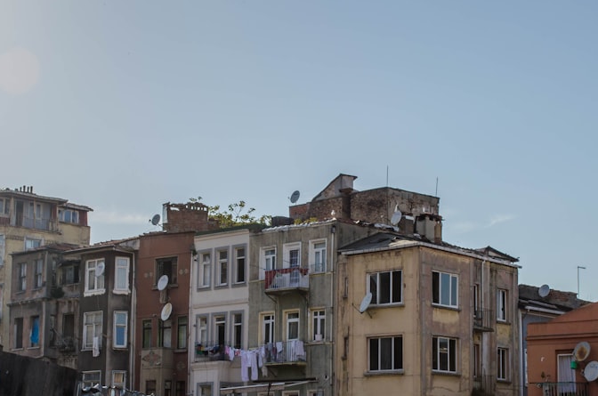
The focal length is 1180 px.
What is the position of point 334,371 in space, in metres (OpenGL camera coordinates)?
(1.74, -8.59, -58.42)

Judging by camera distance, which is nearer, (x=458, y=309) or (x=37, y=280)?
(x=458, y=309)

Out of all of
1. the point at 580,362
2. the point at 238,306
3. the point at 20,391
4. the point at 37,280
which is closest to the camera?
the point at 20,391

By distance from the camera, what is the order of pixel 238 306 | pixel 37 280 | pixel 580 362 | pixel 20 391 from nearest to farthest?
pixel 20 391 → pixel 580 362 → pixel 238 306 → pixel 37 280

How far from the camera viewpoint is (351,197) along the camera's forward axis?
222ft

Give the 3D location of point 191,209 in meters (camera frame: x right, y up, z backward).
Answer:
(-6.44, -0.70, -70.99)

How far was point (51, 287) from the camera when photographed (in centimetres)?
7334

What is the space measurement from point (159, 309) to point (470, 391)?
19.1 meters

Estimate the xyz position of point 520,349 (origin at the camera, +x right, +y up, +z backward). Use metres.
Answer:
(11.63, -7.96, -62.40)

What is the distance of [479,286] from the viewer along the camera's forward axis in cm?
6006

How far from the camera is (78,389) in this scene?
30.5 feet

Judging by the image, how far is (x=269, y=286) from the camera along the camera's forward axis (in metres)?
61.3

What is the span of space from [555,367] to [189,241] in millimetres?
22470

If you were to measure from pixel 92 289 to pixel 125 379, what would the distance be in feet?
19.4

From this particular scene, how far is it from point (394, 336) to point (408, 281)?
2.79 meters

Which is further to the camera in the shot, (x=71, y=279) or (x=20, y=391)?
(x=71, y=279)

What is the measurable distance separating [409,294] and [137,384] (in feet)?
62.2

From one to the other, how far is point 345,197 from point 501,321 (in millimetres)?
12054

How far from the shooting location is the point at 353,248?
59.4 meters

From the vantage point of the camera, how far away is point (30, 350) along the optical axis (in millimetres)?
73369

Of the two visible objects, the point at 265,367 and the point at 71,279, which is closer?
the point at 265,367

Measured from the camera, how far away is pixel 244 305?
63.2 m

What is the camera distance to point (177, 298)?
66691 millimetres
